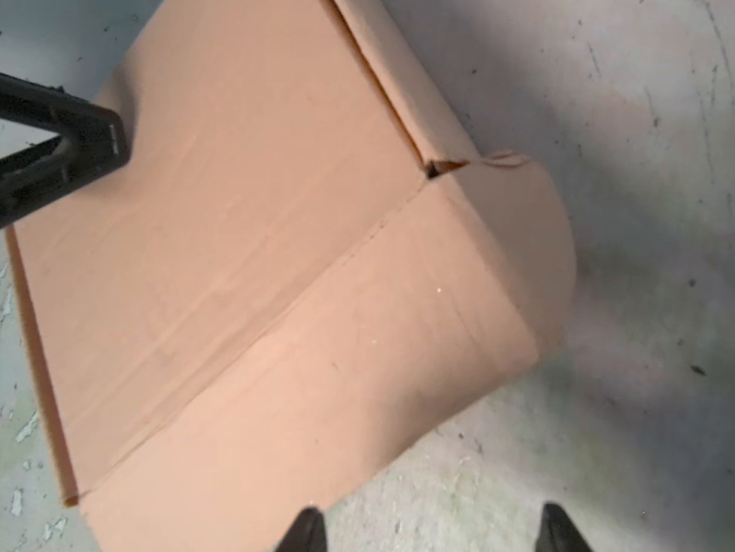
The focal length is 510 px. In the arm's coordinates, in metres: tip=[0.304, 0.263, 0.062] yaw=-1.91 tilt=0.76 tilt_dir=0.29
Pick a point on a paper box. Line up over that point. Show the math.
Paper box: pixel (282, 294)
Where the gripper would land: (506, 464)
Gap right in the picture ≈ -0.039 m
Gap up in the picture ≈ 0.042 m
Picture right, in the arm's axes = (cos(yaw), sin(yaw)) = (cos(-1.91), sin(-1.91)) = (-0.333, -0.943)
Picture up, in the arm's axes = (-sin(yaw), cos(yaw)) = (0.943, -0.333)
Move = gap right × picture right + gap up × picture up = -0.039 × (-0.333, -0.943) + 0.042 × (0.943, -0.333) = (0.053, 0.023) m
Target = tip + move = (0.304, 0.263) + (0.053, 0.023) = (0.357, 0.286) m
Distance to move = √(0.053² + 0.023²) = 0.058 m
Lined up already (within 0.02 m)? 0.058 ≥ 0.02, so no
